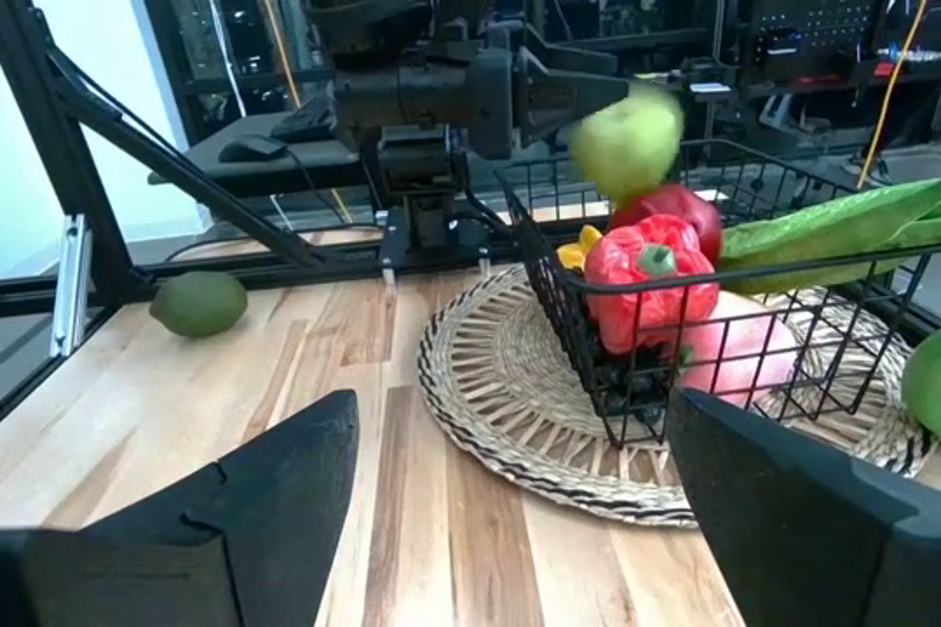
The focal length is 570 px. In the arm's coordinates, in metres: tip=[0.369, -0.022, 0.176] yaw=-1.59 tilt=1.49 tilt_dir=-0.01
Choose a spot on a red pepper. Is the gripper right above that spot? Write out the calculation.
Red pepper: pixel (614, 260)
Spot straight below the gripper: below the picture
Error right in the picture ≈ 0.066 m
Error up in the picture ≈ 0.204 m
Picture right, in the arm's axes = (cos(yaw), sin(yaw)) = (cos(-1.59), sin(-1.59)) = (-0.019, -1.000)
Picture up, in the arm's axes = (-sin(yaw), cos(yaw)) = (1.000, -0.019)
Move = error right × picture right + error up × picture up = 0.066 × (-0.019, -1.000) + 0.204 × (1.000, -0.019) = (0.203, -0.070) m
Target = tip + move = (0.369, -0.022) + (0.203, -0.070) = (0.572, -0.092) m
Distance to move = √(0.203² + (-0.070)²) = 0.215 m
Lined up (within 0.02 m)? 0.215 ≥ 0.02, so no
